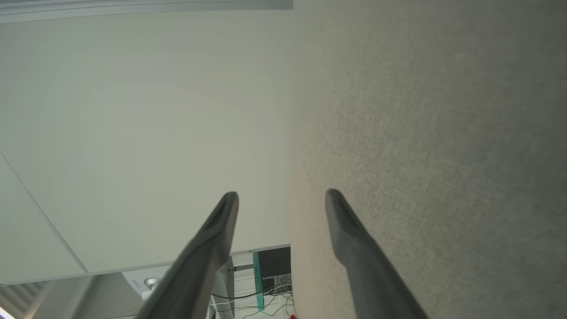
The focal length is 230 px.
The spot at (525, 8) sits 8.4 centimetres from the camera.
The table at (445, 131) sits 12.1 centimetres from the camera.
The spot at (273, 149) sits 83.8 centimetres from the camera.
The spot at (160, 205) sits 84.7 centimetres from the camera.
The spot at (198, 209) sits 89.3 centimetres from the camera.
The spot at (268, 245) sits 107.0 centimetres from the camera.
